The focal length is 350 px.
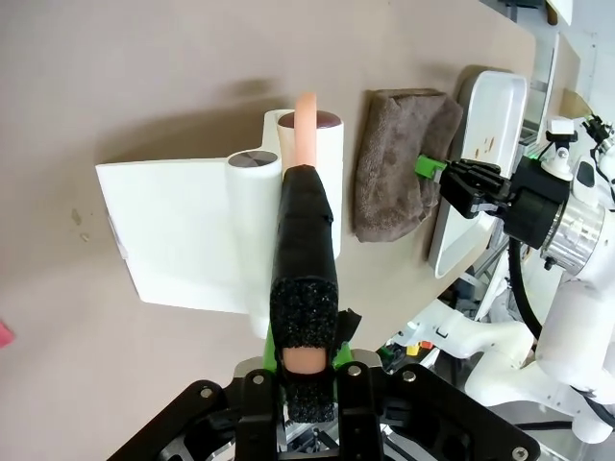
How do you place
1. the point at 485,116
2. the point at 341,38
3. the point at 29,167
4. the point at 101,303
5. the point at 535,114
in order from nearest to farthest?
the point at 29,167
the point at 101,303
the point at 341,38
the point at 485,116
the point at 535,114

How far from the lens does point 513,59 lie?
51.7 centimetres

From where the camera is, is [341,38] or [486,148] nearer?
[341,38]

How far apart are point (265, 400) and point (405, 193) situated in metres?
0.32

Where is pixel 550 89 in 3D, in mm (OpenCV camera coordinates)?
(1140, -767, 1279)

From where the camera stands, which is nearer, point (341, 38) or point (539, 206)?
point (341, 38)

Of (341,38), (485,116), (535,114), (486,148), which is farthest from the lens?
(535,114)

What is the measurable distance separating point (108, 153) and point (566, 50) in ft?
7.06

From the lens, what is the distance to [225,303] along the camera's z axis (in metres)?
0.22

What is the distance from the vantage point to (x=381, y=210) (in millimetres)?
355

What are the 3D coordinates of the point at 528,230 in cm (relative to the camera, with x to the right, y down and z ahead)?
(21.3, -1.7, 30.1)

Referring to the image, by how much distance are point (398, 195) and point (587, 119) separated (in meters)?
1.95

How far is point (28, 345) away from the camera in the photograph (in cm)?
17.2

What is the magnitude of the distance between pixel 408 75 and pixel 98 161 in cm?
30.3

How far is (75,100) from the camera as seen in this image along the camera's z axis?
14.1 cm

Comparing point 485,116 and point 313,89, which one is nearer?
point 313,89

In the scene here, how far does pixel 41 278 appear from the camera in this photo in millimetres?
167

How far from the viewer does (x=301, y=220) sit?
0.12 m

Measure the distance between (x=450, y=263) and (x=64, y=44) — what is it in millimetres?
650

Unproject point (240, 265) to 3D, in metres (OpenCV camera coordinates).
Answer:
(-0.042, 0.010, 0.194)

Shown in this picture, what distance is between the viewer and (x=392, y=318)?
1.970 feet

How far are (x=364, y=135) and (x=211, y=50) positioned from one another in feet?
0.57

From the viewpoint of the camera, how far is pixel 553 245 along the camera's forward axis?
29.3cm
